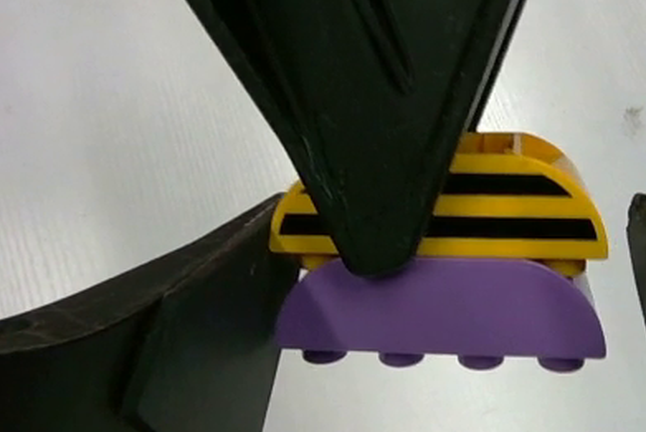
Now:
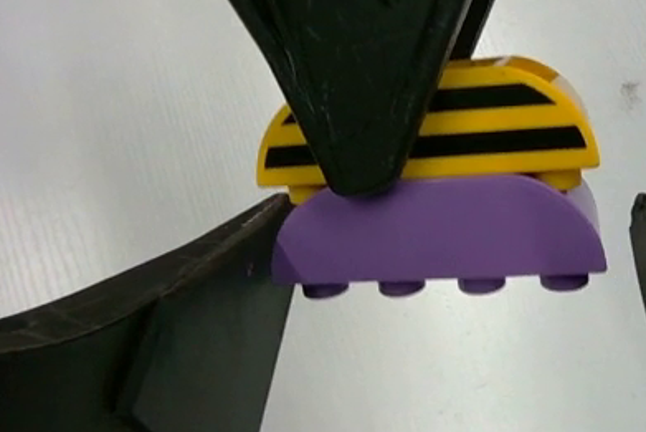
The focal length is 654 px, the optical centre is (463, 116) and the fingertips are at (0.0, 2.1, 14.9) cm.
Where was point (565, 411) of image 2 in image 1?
out of view
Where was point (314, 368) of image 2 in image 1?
[318, 396]
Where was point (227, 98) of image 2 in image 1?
[234, 123]
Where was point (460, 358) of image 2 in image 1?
[465, 385]
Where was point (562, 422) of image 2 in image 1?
out of view
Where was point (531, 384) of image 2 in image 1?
[536, 411]
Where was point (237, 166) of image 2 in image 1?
[242, 185]
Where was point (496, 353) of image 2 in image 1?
[502, 381]
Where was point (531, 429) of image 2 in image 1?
out of view
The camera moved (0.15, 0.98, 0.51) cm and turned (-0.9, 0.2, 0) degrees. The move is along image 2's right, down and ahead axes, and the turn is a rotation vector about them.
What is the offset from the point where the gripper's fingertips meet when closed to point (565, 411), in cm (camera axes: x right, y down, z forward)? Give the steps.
Same point in image 1: out of view, so can't triangulate
Depth by eye ≈ 35.4 cm
Right of the camera ≈ 5.6 cm
Down from the camera ≈ 16.1 cm
Offset = (right, down, depth) - fingertips = (5.6, 16.1, 35.4) - (0.0, 2.1, 14.9) = (5.6, 14.0, 20.5) cm
Between the fingers? no
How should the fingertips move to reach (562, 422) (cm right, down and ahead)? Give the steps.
Same point in image 1: out of view, so can't triangulate
Depth by eye ≈ 35.1 cm
Right of the camera ≈ 5.4 cm
Down from the camera ≈ 16.6 cm
Offset = (right, down, depth) - fingertips = (5.4, 16.6, 35.1) - (0.0, 2.1, 14.9) = (5.4, 14.5, 20.2) cm
Between the fingers? no
